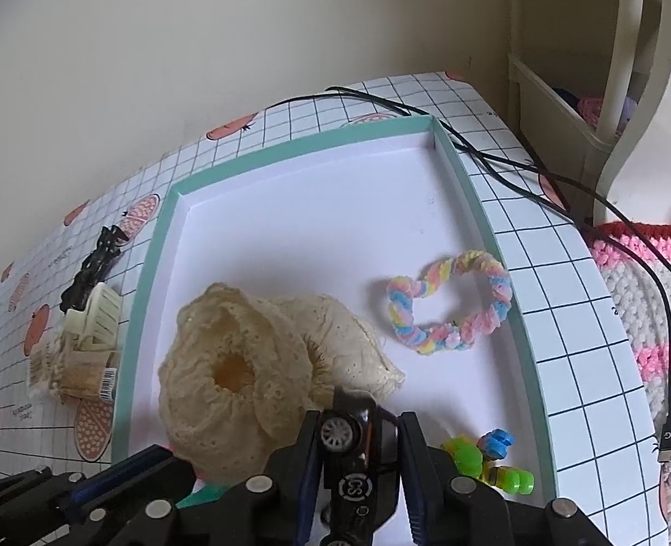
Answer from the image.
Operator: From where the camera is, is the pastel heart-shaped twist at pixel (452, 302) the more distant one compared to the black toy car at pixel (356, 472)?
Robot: Yes
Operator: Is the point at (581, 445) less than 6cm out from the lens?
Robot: No
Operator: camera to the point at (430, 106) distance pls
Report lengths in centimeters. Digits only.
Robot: 29.6
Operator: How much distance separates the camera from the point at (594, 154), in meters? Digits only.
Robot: 0.223
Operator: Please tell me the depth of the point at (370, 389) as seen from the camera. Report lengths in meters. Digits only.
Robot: 0.146
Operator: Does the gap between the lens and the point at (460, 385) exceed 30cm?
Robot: No
